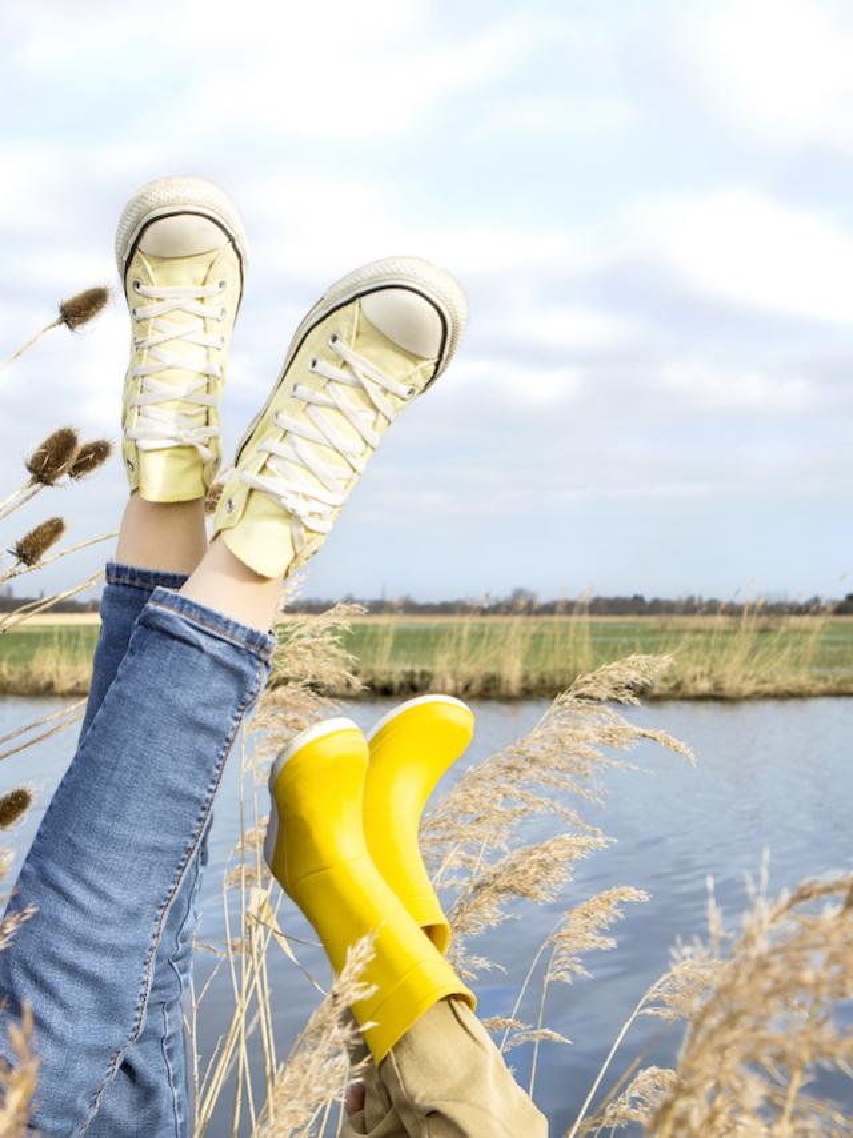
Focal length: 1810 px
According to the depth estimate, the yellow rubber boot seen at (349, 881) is 1.25 meters from the camera.
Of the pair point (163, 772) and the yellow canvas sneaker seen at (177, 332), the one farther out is the yellow canvas sneaker seen at (177, 332).
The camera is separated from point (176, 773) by 1.10 meters.
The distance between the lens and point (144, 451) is 1.29 meters.
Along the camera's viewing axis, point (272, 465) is 1.25 meters out.
